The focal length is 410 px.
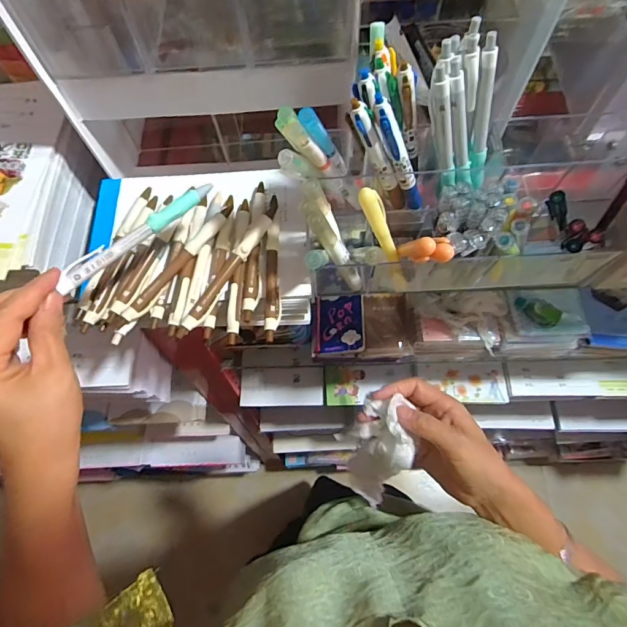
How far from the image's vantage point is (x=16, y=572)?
0.270 m

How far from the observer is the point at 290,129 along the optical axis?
0.907 feet

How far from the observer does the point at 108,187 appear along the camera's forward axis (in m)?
0.419

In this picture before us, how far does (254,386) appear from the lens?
28.32 inches

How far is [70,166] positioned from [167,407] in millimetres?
398

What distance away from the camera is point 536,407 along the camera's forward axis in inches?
34.29

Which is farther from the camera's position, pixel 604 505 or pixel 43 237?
pixel 604 505

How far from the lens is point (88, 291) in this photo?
36.1cm

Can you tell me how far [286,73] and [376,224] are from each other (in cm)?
14.1

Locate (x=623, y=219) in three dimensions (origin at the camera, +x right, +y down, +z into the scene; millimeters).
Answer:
(256, -78, 342)

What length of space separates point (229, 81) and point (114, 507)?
1280mm

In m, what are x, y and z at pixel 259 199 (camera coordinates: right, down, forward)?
(-0.052, -0.109, 0.397)

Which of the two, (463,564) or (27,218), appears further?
(27,218)

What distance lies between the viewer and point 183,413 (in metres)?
0.684

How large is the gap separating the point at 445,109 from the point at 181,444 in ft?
2.991

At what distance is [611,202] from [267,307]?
302 millimetres

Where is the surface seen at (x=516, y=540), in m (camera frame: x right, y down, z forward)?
(0.159, 0.178, 0.325)

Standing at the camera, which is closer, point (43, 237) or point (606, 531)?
point (43, 237)

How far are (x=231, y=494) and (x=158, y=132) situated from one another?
1138mm

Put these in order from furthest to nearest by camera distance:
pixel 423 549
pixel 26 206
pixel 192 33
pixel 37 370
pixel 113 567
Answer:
pixel 113 567 → pixel 192 33 → pixel 26 206 → pixel 423 549 → pixel 37 370

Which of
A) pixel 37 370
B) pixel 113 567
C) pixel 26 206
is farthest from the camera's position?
pixel 113 567

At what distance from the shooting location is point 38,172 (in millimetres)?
377

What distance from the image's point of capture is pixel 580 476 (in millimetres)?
1319
